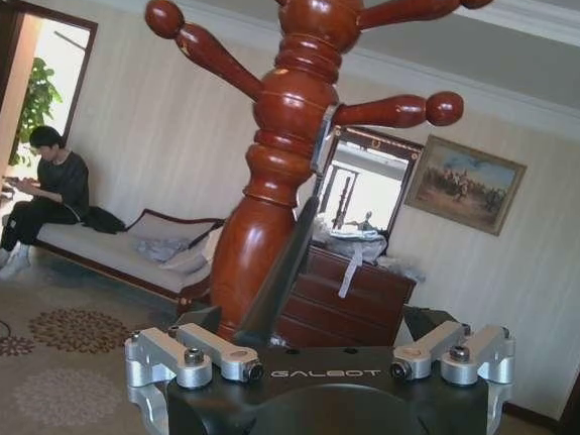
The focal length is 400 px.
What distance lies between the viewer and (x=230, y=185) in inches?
141.03

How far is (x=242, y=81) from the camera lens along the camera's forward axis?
36.7cm

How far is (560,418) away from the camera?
325.7cm

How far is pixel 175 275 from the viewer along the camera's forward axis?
2899mm

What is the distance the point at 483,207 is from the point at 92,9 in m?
3.94

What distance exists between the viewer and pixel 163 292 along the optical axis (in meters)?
2.90

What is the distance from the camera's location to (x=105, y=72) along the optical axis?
371.4 cm

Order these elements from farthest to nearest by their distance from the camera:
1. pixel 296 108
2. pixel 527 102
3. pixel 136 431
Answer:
pixel 527 102, pixel 136 431, pixel 296 108

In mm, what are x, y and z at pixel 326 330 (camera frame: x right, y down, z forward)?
(277, 859, 3008)

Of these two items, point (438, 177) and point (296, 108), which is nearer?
point (296, 108)

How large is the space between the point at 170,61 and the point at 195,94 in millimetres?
385

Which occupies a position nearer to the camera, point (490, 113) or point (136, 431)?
point (136, 431)

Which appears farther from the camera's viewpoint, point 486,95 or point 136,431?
point 486,95

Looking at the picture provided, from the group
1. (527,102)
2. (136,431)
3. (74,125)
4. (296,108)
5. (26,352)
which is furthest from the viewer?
(74,125)

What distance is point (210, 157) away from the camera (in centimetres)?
359.8

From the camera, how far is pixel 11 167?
466.1 cm

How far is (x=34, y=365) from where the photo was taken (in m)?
2.01

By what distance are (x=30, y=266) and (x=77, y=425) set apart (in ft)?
6.29

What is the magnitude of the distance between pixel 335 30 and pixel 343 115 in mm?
81

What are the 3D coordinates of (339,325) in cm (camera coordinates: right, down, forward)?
(37.5, 81.7, 299.5)

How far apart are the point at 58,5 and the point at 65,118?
1.04m

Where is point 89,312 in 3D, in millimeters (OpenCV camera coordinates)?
(-1396, 660, 2749)

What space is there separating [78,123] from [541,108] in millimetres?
4090
